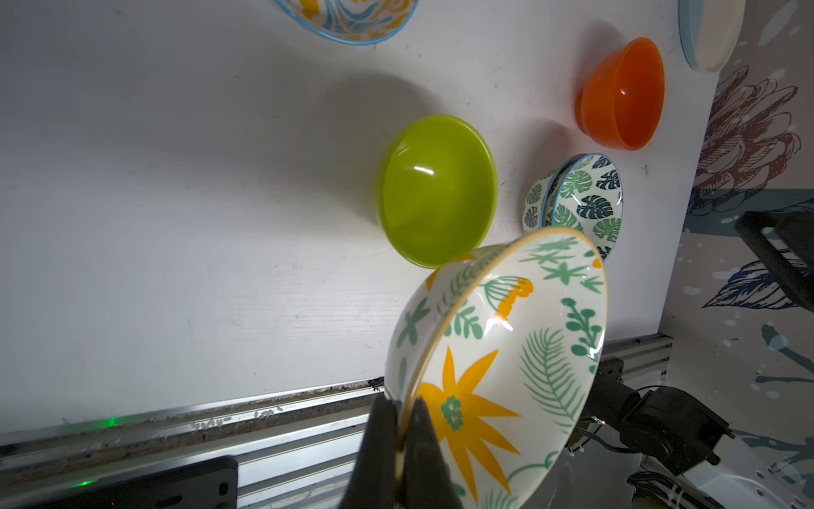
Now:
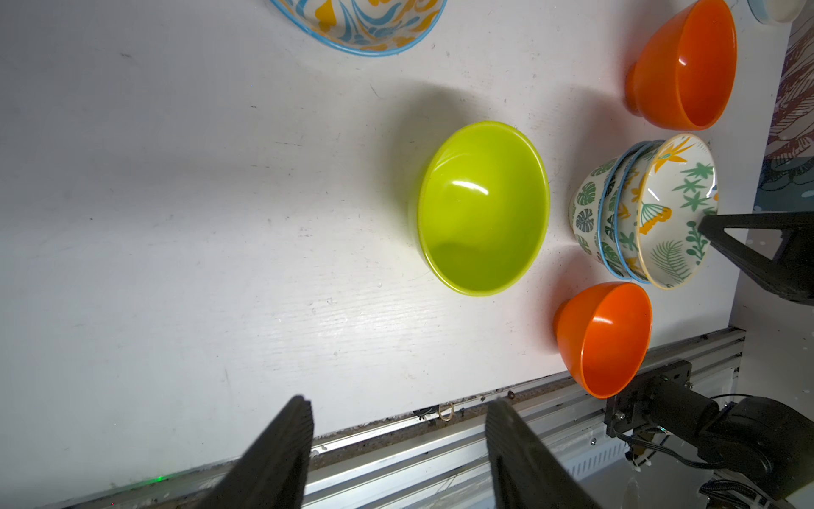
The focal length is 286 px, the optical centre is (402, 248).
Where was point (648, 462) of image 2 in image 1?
[581, 449]
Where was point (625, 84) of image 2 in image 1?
[575, 104]
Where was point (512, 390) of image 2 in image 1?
hidden
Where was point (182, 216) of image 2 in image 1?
[159, 168]
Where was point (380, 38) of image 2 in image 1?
[357, 31]
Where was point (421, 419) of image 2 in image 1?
[375, 390]
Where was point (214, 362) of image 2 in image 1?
[178, 310]
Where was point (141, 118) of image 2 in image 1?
[127, 71]
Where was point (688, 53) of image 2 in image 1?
[626, 85]
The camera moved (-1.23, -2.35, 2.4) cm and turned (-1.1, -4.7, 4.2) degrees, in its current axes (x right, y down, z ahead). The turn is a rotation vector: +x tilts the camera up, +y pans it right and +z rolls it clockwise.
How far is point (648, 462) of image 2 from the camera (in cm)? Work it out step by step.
Same point in image 1: (581, 449)
Lens distortion: small, but non-square pixels can throw off triangulation
Depth by eye ≈ 44.7 cm
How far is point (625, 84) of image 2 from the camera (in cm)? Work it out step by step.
Same point in image 1: (575, 104)
Lens distortion: small, but non-square pixels can throw off triangulation
Depth by eye ≈ 31.6 cm
